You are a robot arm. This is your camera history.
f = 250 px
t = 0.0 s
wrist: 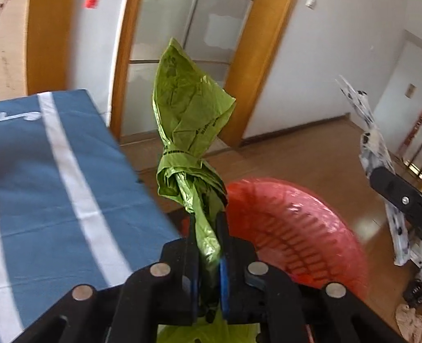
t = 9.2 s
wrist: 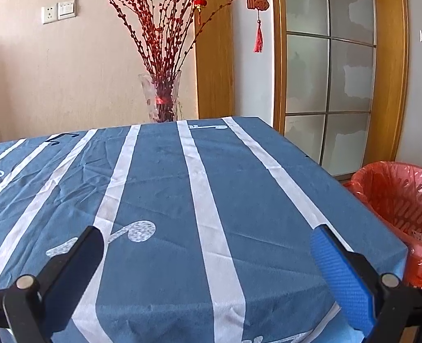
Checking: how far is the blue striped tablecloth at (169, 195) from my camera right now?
about 35.2 centimeters
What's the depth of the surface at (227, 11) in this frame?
about 90.3 centimeters
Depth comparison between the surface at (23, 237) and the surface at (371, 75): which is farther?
the surface at (371, 75)
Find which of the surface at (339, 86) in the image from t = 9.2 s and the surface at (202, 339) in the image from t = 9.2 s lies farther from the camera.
the surface at (339, 86) in the image from t = 9.2 s
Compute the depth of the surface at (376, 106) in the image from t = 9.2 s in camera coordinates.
about 149.9 centimeters
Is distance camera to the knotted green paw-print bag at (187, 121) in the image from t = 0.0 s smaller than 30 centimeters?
yes
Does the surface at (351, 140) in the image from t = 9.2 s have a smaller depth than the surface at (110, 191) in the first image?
no
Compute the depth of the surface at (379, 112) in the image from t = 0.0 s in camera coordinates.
about 441.5 centimeters
